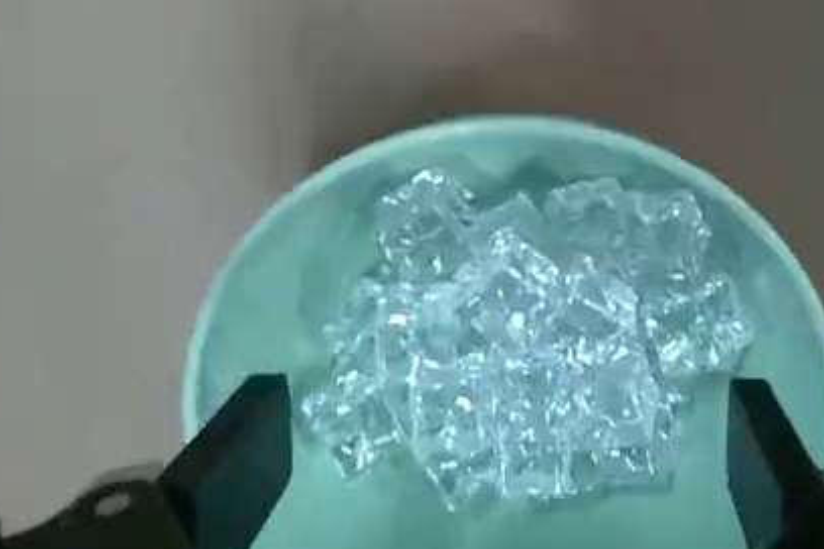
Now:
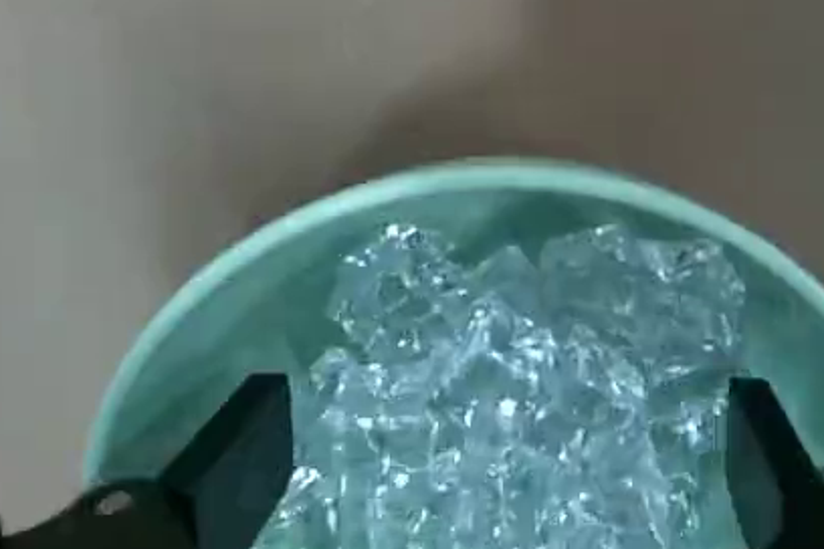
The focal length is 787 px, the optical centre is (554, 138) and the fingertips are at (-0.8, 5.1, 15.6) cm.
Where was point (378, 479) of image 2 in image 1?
[414, 373]
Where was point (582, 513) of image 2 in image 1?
[584, 405]
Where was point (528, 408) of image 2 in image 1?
[535, 320]
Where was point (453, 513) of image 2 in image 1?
[478, 401]
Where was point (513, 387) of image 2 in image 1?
[526, 300]
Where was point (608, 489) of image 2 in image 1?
[605, 387]
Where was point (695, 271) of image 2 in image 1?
[671, 218]
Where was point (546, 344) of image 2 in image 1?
[549, 270]
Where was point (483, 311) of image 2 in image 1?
[502, 241]
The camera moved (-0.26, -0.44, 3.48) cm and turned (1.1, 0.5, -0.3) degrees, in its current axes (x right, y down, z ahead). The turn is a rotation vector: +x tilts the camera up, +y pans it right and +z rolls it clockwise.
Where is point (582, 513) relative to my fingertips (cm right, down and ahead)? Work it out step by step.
Match in image 1: (584, 405)
Lens distortion: small
Corrected for the turn = (584, 405) rotated by (-1.1, -0.5, 0.3) degrees = (576, 422)
Shift in y = 422 - 513 = -91 px
Pixels from centre = 422 - 138 = 284 px
Depth = (focal length * move down - pixels from centre * move ahead) / shift = (787 * (-0.44) - 284 * 3.48) / (-91) = (-346.28 - 988.32) / (-91) = -1334.6 / (-91) = 14.7 cm
Right of the camera = (x - centre x) * depth / focal length = (582 - 554) * 14.7 / 787 = 0.5 cm
Down from the camera = (y - centre y) * depth / focal length = (513 - 138) * 14.7 / 787 = 7.0 cm
From the fingertips = (right, down, depth) - fingertips = (0.5, 7.0, 14.7) - (-0.8, 5.1, 15.6) = (1.3, 1.9, -0.9) cm
Between the fingers? no
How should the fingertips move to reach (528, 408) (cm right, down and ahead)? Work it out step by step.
Match in image 1: (535, 320)
Lens distortion: small
Corrected for the turn = (535, 320) rotated by (-1.1, -0.5, 0.3) degrees = (527, 336)
Shift in y = 336 - 408 = -72 px
Pixels from centre = 336 - 138 = 198 px
Depth = (focal length * move down - pixels from centre * move ahead) / shift = (787 * (-0.44) - 198 * 3.48) / (-72) = (-346.28 - 689.04) / (-72) = -1035.32 / (-72) = 14.4 cm
Right of the camera = (x - centre x) * depth / focal length = (528 - 554) * 14.4 / 787 = -0.5 cm
Down from the camera = (y - centre y) * depth / focal length = (408 - 138) * 14.4 / 787 = 4.9 cm
From the fingertips = (right, down, depth) - fingertips = (-0.5, 4.9, 14.4) - (-0.8, 5.1, 15.6) = (0.3, -0.2, -1.2) cm
Between the fingers? yes
